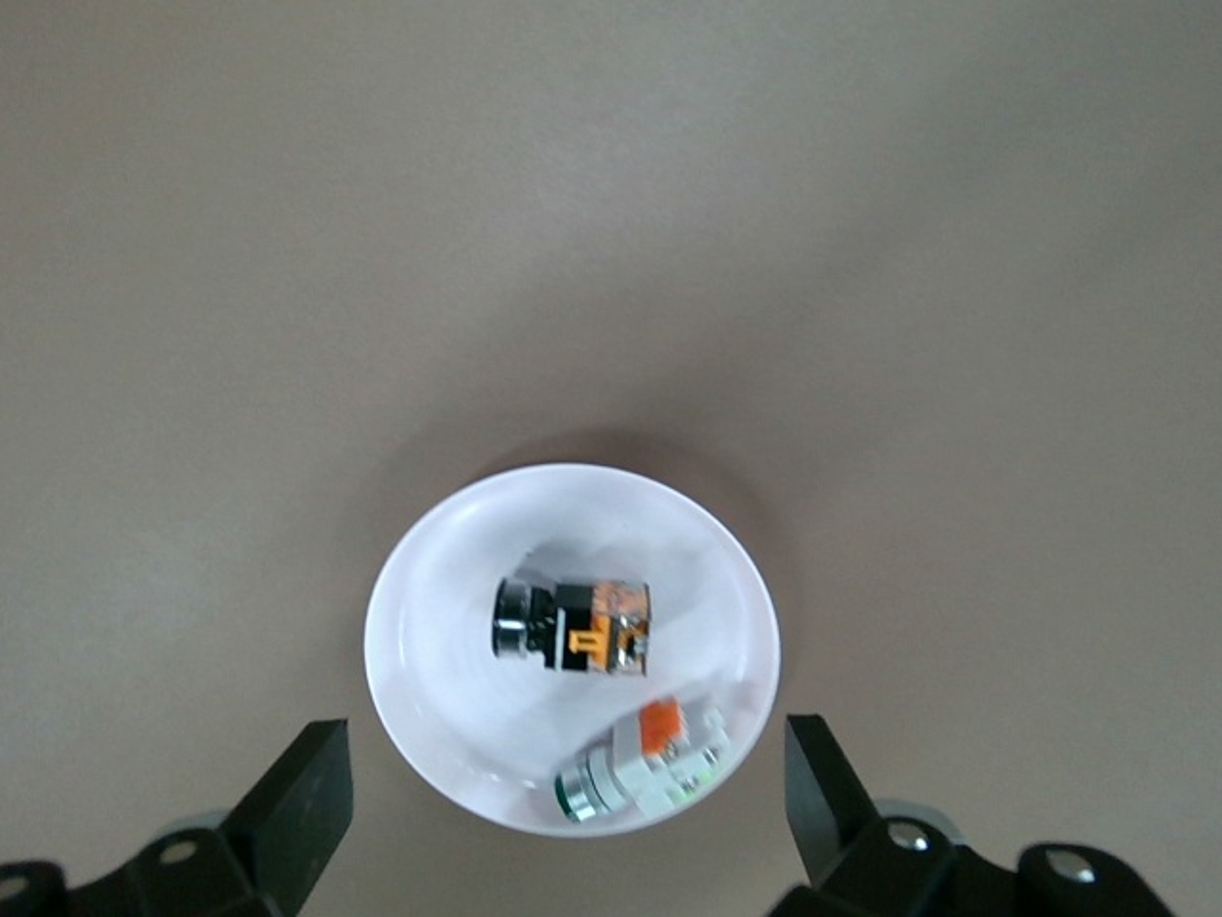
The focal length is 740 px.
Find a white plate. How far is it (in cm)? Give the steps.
Pixel: (485, 725)
Edges: (365, 650), (778, 650)
Apparent size = 778 - 365 = 413 px
Actual size ≈ 18.9 cm
Depth = focal length × actual size / apparent size = 740 × 18.9 / 413 = 33.9 cm
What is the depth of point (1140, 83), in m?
0.294
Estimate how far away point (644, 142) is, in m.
0.298
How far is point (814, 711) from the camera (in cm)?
36.3
